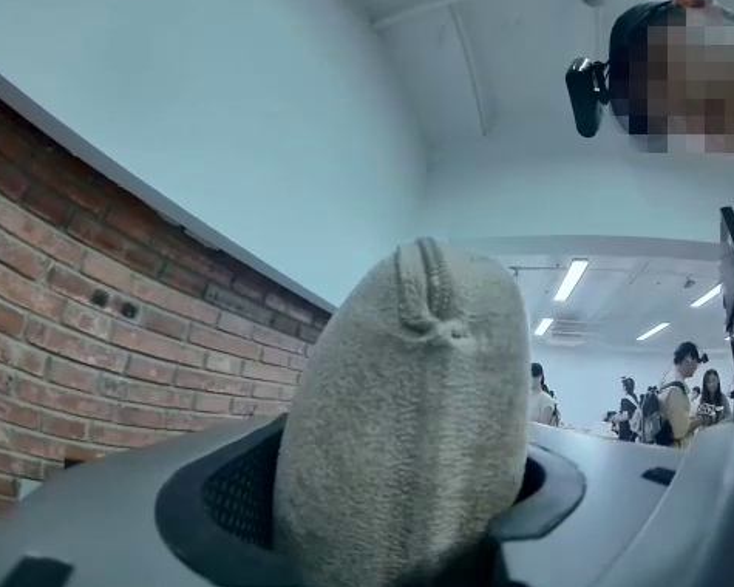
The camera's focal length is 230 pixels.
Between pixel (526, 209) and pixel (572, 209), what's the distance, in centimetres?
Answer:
Approx. 29.3 centimetres.
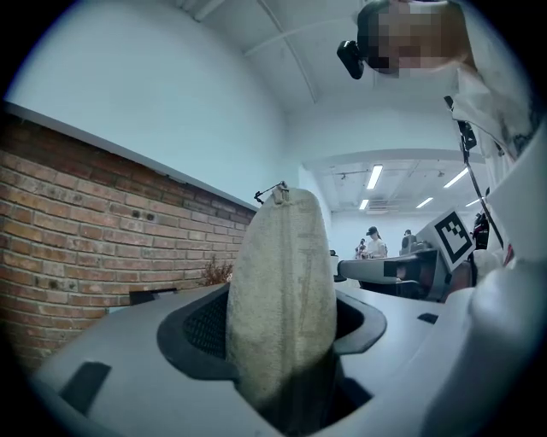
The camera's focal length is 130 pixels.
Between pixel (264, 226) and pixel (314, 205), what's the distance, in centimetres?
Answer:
Approx. 4.1 centimetres.
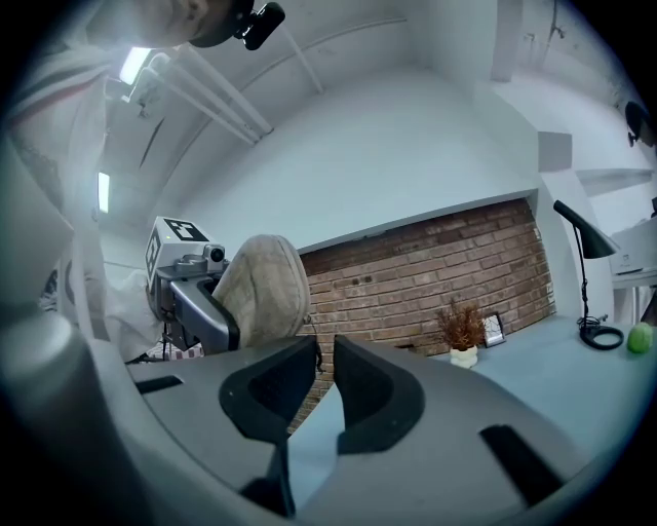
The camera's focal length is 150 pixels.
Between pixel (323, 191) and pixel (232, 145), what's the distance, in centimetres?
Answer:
Approx. 164.0 centimetres.
